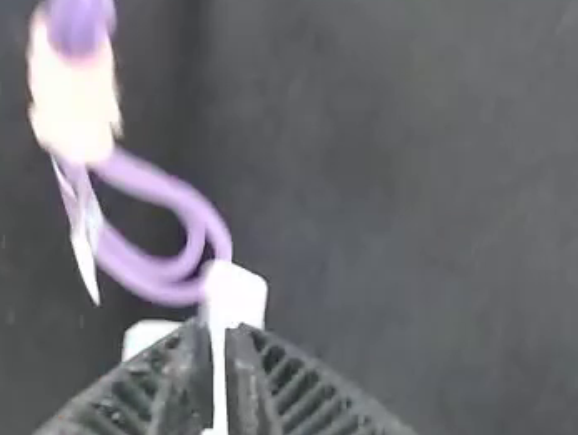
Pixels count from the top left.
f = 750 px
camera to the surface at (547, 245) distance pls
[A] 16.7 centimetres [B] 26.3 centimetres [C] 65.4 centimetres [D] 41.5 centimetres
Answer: B
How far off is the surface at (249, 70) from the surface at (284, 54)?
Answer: 1.4 centimetres
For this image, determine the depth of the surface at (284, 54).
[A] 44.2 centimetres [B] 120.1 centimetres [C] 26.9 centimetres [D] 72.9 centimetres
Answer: C
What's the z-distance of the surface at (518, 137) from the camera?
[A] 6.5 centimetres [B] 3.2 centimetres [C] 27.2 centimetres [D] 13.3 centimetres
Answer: C
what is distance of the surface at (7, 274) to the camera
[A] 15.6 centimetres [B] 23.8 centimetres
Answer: B
